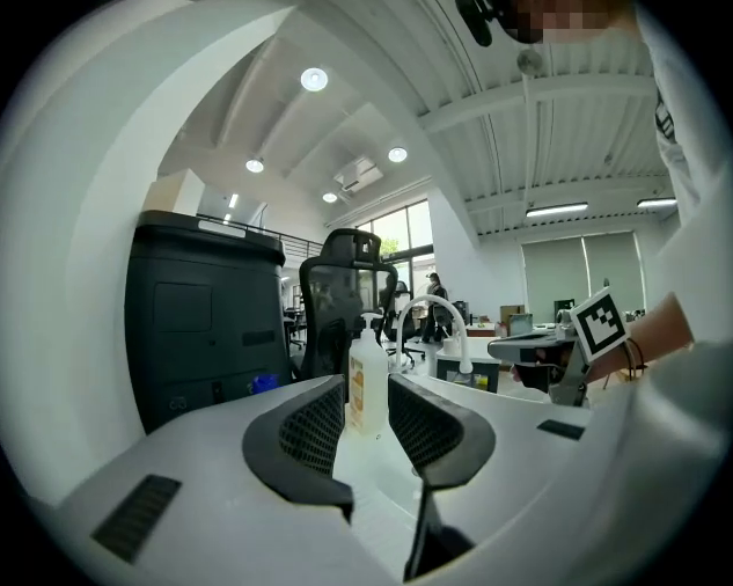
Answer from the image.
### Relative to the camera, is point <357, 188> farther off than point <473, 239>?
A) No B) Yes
B)

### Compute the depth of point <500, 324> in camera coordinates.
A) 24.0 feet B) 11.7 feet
B)

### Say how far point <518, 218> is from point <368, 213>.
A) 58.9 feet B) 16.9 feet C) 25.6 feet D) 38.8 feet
B)

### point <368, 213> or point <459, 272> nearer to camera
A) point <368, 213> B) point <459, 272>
B)

